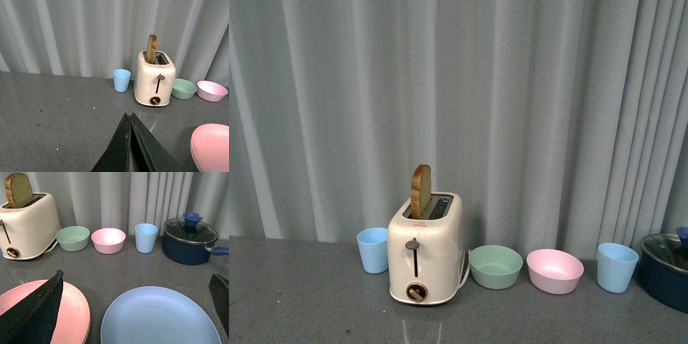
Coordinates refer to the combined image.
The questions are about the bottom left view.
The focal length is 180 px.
**In the wrist view, how should the gripper be shifted to sit in line with the light blue plate at (160, 319)?**
Right by 7.8 centimetres / down by 26.9 centimetres.

**In the wrist view, how should the gripper be shifted to sit in line with the pink plate at (73, 310)?**
Left by 11.1 centimetres / down by 25.9 centimetres.

**Say the depth of the light blue plate at (160, 319).**
37.9 centimetres.

**How far forward must the end effector still travel before its fingertips draw level with the pink plate at (73, 310)?**
18.0 centimetres.

